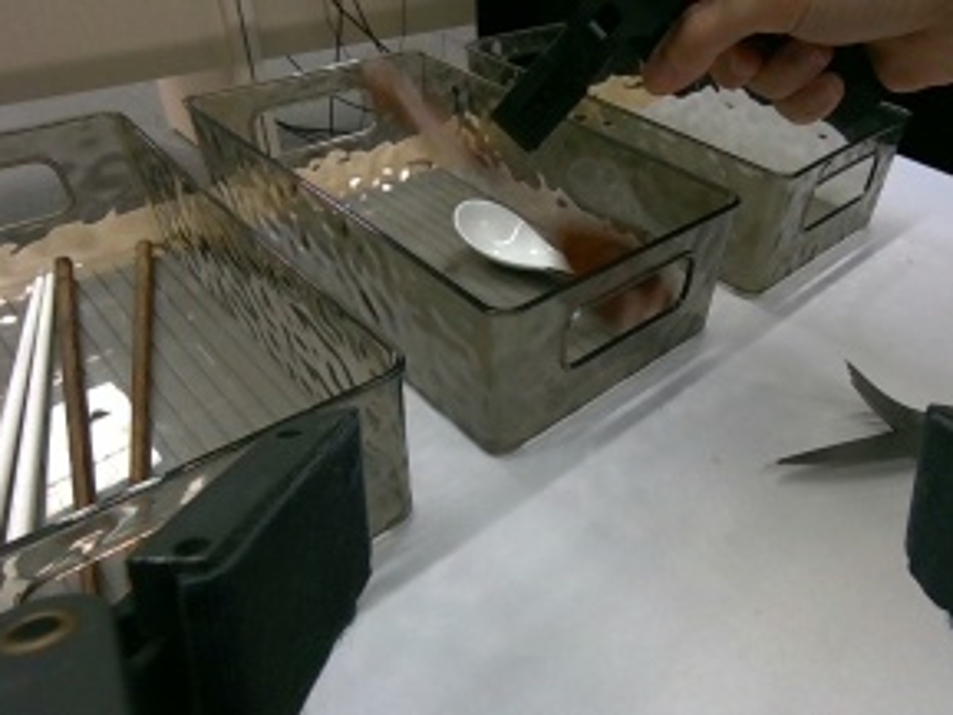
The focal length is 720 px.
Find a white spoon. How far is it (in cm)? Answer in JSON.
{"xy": [499, 235], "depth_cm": 40.6}
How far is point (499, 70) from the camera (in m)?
0.48
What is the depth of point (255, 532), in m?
0.07
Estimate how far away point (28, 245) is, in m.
0.36
